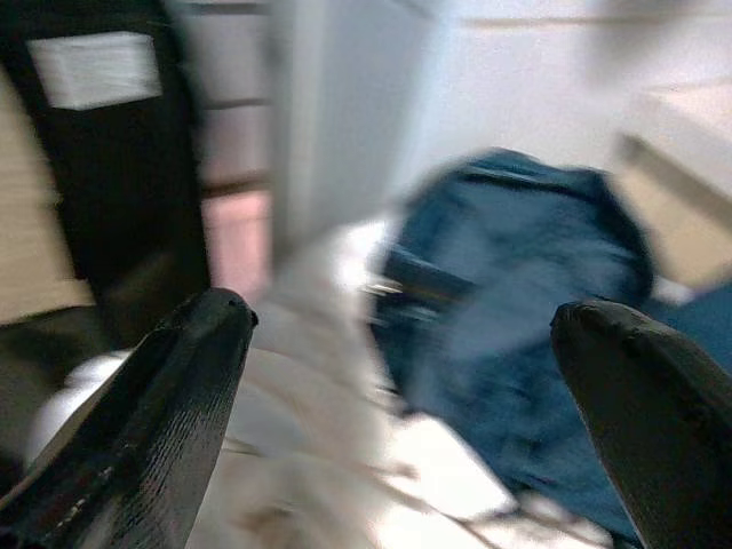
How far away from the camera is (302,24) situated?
1.005 ft

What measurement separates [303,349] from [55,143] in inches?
11.21

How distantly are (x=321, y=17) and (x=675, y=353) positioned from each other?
284mm

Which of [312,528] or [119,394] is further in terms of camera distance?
[312,528]

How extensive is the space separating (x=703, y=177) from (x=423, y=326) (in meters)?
0.232

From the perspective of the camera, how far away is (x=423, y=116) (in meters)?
0.247

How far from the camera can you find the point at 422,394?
0.810ft

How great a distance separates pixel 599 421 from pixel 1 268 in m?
0.462

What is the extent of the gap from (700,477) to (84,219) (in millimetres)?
463

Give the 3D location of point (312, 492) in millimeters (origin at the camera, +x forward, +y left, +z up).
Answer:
(178, 20, -86)

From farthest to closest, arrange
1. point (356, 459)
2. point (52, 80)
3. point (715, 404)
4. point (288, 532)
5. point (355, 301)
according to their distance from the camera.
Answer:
point (52, 80)
point (355, 301)
point (356, 459)
point (288, 532)
point (715, 404)

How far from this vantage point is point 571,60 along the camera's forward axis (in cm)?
27.4

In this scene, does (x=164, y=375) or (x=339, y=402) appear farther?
(x=339, y=402)

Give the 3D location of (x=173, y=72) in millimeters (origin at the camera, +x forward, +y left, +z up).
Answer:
(382, 160, 164)

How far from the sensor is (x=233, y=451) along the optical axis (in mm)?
177

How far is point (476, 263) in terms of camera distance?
288mm

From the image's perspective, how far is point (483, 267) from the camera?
0.948 feet

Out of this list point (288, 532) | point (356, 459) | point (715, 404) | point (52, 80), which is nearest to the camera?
point (715, 404)

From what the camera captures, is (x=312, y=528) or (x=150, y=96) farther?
(x=150, y=96)

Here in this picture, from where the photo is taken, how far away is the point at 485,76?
24.9 centimetres

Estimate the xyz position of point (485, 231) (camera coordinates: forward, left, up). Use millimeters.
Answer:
(284, -74, 23)

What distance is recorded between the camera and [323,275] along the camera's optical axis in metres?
0.263

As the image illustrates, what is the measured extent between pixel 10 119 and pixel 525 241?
14.41 inches
